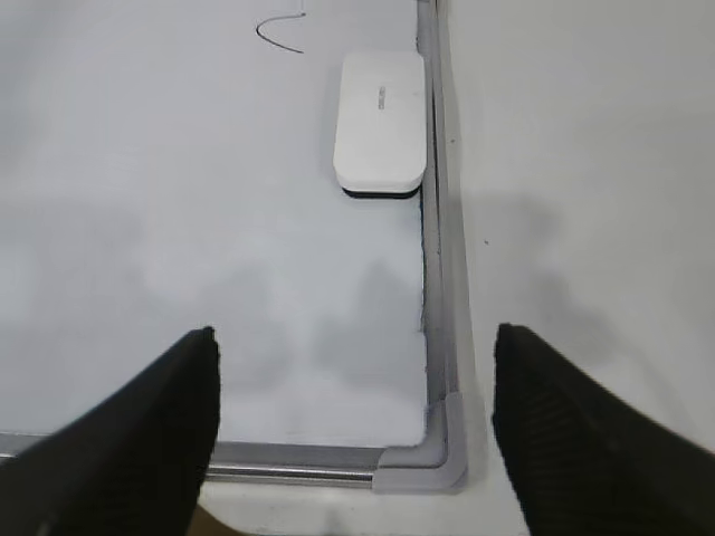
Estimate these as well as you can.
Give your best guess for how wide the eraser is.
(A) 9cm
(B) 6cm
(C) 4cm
(B)
